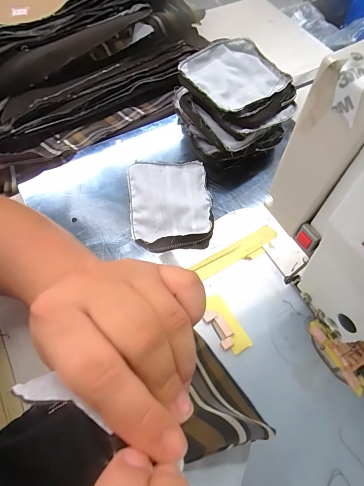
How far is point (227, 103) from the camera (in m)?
0.371
